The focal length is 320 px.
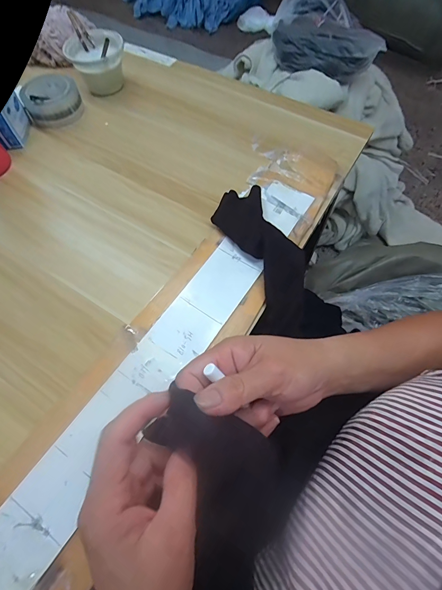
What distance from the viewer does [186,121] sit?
2.008ft

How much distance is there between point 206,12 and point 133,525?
8.173 feet

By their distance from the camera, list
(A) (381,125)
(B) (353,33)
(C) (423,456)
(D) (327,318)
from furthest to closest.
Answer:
(A) (381,125), (B) (353,33), (D) (327,318), (C) (423,456)

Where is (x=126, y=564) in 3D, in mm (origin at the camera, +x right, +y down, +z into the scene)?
(-48, 139, 165)

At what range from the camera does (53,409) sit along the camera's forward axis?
38.1 centimetres

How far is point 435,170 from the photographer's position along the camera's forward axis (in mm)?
1501

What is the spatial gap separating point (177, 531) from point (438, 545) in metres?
0.136

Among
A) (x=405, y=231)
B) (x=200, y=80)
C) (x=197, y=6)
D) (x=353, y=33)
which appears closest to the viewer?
(x=200, y=80)

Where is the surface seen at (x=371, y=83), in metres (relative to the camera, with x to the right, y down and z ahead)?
(0.459, -0.646, 0.976)

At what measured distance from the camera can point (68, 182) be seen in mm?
545

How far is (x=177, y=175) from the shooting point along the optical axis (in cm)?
55.4

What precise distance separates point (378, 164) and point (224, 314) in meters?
0.970

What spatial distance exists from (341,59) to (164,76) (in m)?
0.477

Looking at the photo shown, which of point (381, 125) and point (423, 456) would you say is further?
point (381, 125)

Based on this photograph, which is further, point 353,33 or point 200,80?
point 353,33

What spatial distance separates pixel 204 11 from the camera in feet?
6.222

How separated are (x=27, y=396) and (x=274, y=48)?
102.3 centimetres

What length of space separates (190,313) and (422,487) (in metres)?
0.303

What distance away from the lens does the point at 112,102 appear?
63.7 cm

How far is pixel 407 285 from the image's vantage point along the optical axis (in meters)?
0.926

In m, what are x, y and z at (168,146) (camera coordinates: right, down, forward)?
(-0.095, -0.270, 0.582)

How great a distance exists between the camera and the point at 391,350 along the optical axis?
0.295m
